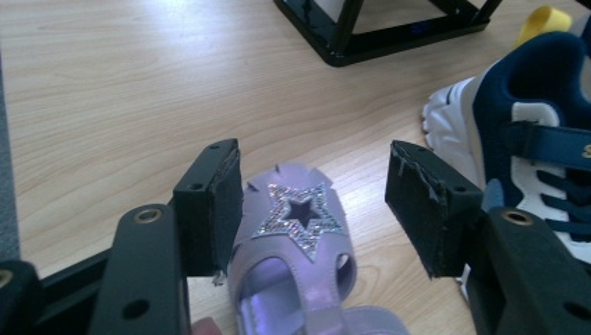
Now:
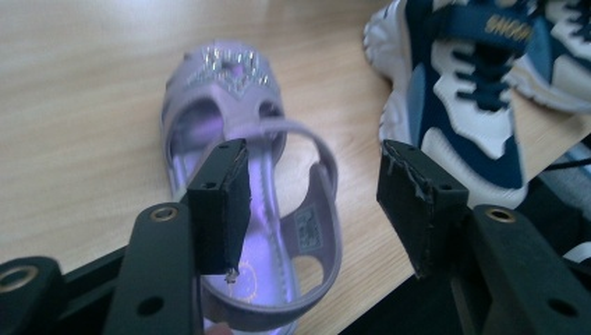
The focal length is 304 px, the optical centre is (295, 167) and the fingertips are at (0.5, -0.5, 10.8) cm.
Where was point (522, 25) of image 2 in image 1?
out of view
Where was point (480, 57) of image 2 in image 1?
[572, 182]
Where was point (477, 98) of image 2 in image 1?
[570, 230]
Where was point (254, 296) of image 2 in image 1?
out of view
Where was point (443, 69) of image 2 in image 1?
[527, 189]
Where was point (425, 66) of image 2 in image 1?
[503, 182]
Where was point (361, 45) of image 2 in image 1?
[420, 127]
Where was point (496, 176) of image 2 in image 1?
out of view
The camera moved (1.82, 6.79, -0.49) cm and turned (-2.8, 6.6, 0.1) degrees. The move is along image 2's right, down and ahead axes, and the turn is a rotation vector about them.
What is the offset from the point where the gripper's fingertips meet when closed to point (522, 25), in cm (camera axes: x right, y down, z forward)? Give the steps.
Match in image 1: out of view, so can't triangulate
Depth ≈ 18.2 cm
Right of the camera = (x − centre x) × depth / focal length = (522 − 295) × 18.2 / 304 = 13.6 cm
Down from the camera = (y − centre y) × depth / focal length = (25 − 167) × 18.2 / 304 = -8.5 cm
From the fingertips = (right, down, depth) − fingertips = (13.6, -8.5, 18.2) − (0.5, -0.5, 10.8) = (13.1, -8.0, 7.4) cm
Between the fingers? no
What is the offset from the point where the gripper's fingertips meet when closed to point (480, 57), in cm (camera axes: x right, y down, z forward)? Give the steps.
Match in image 1: (572, 182)
Lens distortion: small
Corrected for the turn = (572, 182) rotated by (2.8, -6.6, -0.1) degrees = (514, 166)
Parallax in y = 166 − 57 = 109 px
Pixels from centre = 166 − 167 = -1 px
Depth = (focal length × move down − pixels from centre × move ahead) / parallax = (304 × 6.79 − (-1) × (-0.49)) / 109 = (2064.16 − 0.49) / 109 = 2063.67 / 109 = 18.9 cm
Right of the camera = (x − centre x) × depth / focal length = (480 − 295) × 18.9 / 304 = 11.5 cm
Down from the camera = (y − centre y) × depth / focal length = (57 − 167) × 18.9 / 304 = -6.8 cm
From the fingertips = (right, down, depth) − fingertips = (11.5, -6.8, 18.9) − (0.5, -0.5, 10.8) = (11.0, -6.3, 8.1) cm
Between the fingers? no
